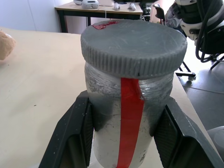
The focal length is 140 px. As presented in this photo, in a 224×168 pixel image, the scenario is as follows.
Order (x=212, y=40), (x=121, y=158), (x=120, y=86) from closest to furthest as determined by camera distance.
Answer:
1. (x=120, y=86)
2. (x=121, y=158)
3. (x=212, y=40)

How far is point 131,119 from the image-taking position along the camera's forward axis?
63 millimetres

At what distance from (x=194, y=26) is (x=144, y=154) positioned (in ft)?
0.952

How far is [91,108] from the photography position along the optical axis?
0.239 feet

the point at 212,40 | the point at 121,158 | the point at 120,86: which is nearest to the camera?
the point at 120,86

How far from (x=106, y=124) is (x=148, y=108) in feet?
0.074

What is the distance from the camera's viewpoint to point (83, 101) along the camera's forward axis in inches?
2.83

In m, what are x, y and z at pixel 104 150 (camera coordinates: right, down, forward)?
(-0.004, 0.040, 0.084)

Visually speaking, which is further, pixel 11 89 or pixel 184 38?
pixel 11 89

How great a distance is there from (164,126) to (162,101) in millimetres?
15

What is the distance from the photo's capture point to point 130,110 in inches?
2.39

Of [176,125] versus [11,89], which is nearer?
[176,125]

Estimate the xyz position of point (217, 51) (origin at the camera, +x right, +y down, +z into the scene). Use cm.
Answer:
(21.1, -6.5, 27.2)

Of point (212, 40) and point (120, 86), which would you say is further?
point (212, 40)

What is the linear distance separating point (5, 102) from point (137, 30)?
34.5cm

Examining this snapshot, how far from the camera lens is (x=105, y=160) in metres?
0.089

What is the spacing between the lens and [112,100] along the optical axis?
6.0cm

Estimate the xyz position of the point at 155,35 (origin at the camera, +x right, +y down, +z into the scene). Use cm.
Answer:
(2.1, -2.4, 6.6)

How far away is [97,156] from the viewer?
0.319ft

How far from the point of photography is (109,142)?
7.7 cm

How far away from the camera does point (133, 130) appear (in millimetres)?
68

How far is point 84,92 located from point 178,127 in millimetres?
51

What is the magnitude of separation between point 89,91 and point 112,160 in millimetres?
48
